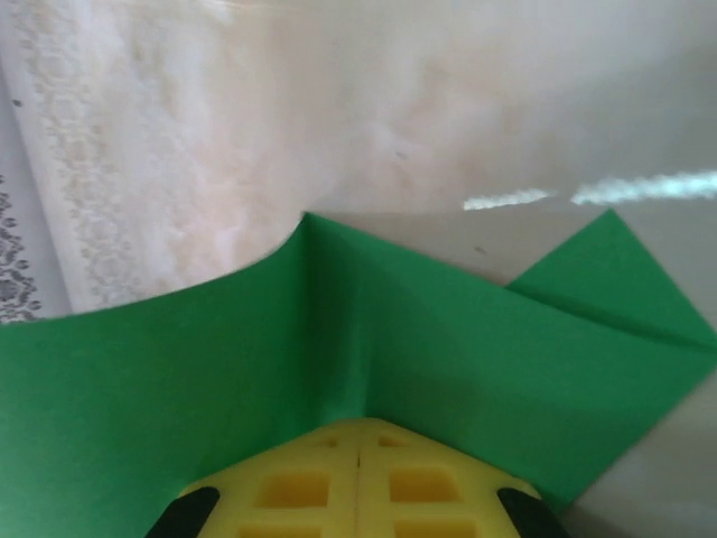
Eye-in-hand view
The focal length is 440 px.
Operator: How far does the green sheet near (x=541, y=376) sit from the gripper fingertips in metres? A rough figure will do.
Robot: 0.05
